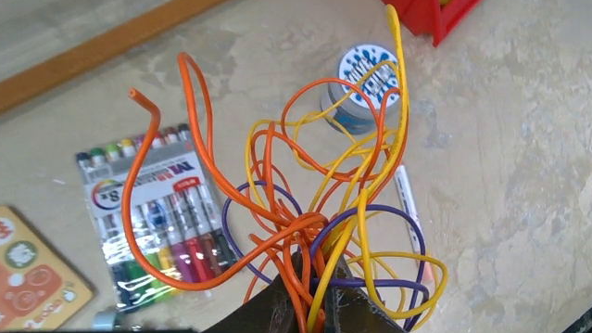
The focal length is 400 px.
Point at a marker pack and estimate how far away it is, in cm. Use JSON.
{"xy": [175, 212], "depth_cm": 34.1}
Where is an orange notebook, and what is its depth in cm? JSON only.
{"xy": [12, 287], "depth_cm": 30.6}
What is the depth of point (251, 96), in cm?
38.2
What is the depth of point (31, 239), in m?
0.316
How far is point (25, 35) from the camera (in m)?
0.343
